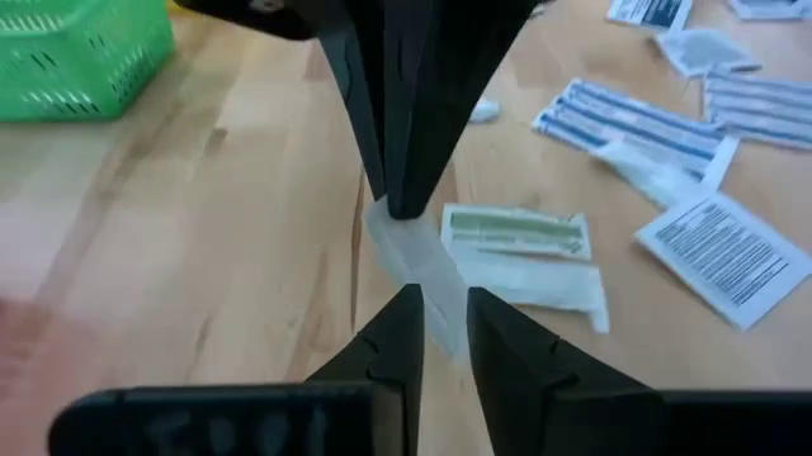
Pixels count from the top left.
Would a person facing the camera need to reach to their right to get the thin white packet @ 661,181?
a) no b) yes
Answer:
a)
To drag the green bin @ 85,48 away from the centre of the photo, which way should it be pulled, left or right?
a) right b) left
Answer:
b)
Which side of the frame should the arm head for if it wants to touch the thin white packet @ 661,181: left or right?
a) right b) left
Answer:
a)
